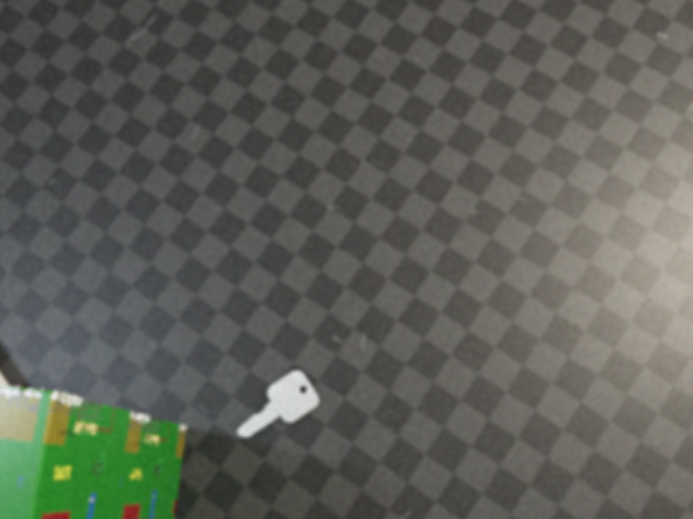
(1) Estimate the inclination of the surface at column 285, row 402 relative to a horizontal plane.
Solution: ~1°.
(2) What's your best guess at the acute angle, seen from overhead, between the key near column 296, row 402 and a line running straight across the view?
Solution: ~34°.
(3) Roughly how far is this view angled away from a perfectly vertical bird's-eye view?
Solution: ~16°.
